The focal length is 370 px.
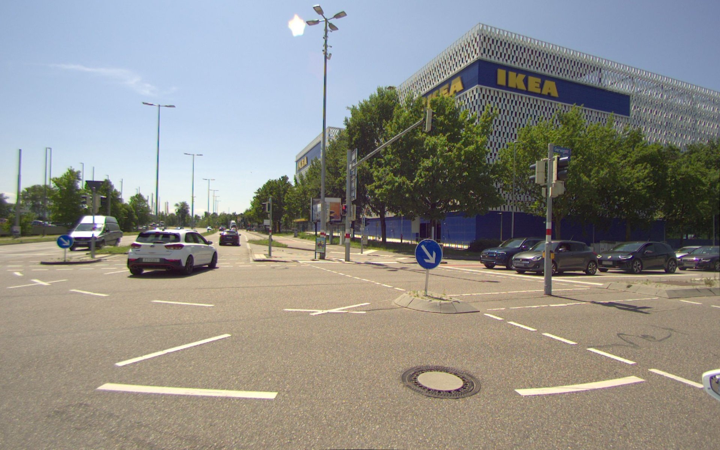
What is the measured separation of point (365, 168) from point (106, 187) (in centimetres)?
6082

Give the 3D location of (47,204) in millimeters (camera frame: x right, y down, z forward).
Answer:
(-48667, -3464, 56932)

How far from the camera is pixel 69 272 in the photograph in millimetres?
11593

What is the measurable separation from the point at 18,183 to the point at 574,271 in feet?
183

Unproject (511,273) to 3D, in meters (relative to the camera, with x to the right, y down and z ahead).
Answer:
(5.87, 1.73, 14.60)

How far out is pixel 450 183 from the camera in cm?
3259

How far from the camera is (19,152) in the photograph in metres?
42.4

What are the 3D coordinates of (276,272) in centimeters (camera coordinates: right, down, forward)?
(-293, 146, 1254)

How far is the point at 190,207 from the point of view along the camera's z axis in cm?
5622

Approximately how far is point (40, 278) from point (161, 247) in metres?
3.17

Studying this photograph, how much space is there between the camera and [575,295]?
8.53m

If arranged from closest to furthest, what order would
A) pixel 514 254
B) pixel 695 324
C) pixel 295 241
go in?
pixel 695 324, pixel 514 254, pixel 295 241

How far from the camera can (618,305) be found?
24.9 ft

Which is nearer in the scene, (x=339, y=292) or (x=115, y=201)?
(x=339, y=292)

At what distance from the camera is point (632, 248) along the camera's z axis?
58.9ft

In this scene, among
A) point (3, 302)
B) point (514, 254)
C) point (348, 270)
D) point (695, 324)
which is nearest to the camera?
point (695, 324)

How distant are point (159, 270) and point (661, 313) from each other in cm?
1374

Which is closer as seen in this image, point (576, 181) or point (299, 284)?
point (299, 284)

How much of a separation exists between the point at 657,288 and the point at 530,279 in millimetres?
3235

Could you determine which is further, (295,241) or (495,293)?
(295,241)

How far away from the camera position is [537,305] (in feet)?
23.9

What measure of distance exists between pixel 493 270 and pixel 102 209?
269 ft

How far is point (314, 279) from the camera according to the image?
10982mm
